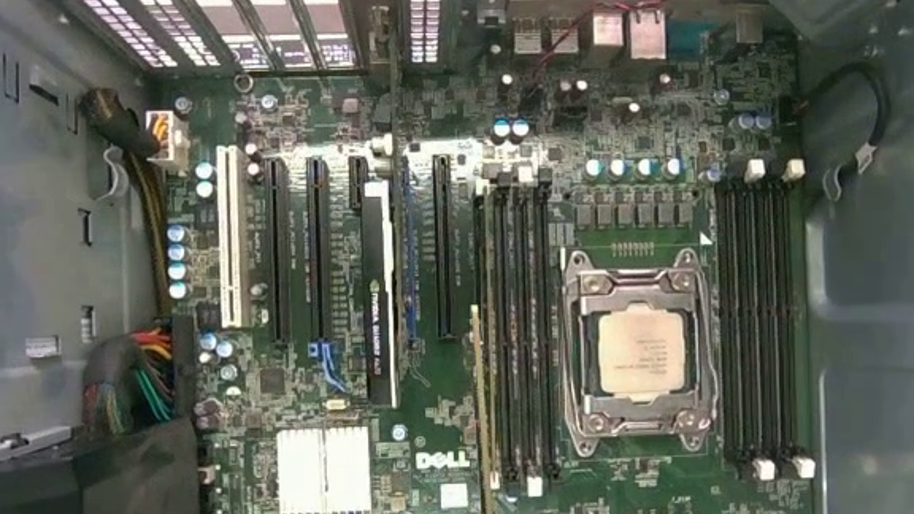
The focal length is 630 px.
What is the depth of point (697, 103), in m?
0.321
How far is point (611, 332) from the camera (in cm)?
31.1
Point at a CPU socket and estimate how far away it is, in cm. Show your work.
Location: (638, 367)
Edge pixels: (562, 354), (709, 345)
Size in the image = √((709 − 562)² + (354 − 345)²) = 147 px
True size ≈ 7.6 cm
Distance from the camera = focal length × true size / size in the image = 630 × 7.6 / 147 = 32.6 cm
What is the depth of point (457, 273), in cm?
31.4
